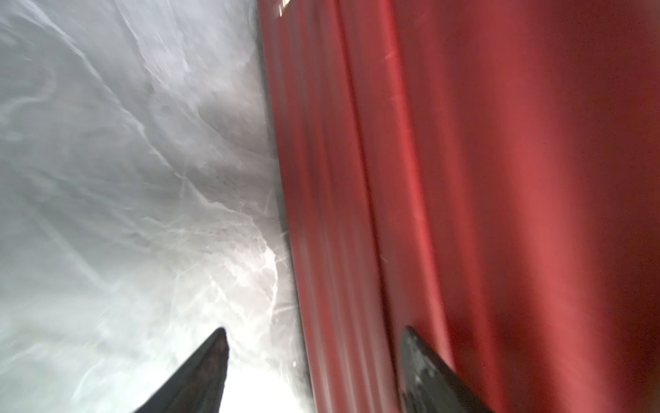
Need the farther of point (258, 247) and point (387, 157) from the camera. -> Point (258, 247)
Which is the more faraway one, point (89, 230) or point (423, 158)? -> Point (89, 230)
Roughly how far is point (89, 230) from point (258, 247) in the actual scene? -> 4.3 in
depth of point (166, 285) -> 6.3 in
